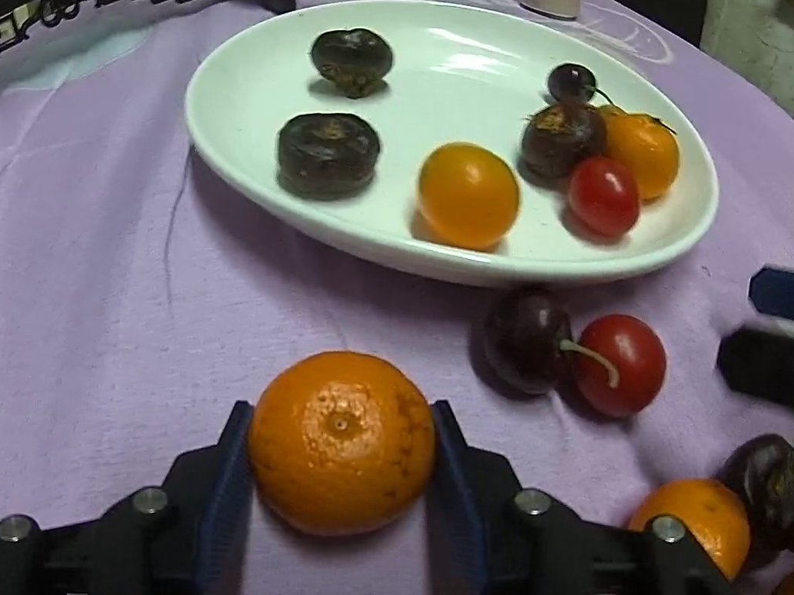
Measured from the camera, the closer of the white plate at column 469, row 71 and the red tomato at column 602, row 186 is the red tomato.
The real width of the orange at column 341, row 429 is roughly 4.2 centimeters.
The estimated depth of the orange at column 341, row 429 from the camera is 9.6 centimeters.
